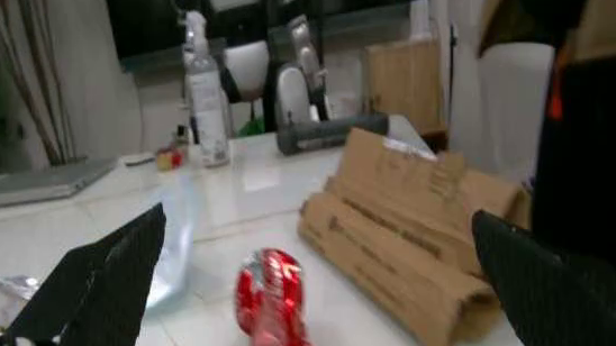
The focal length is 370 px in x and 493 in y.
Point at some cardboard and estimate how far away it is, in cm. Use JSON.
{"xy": [444, 306], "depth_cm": 24.7}
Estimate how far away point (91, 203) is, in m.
0.651
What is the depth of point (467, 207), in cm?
26.8
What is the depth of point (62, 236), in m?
0.543
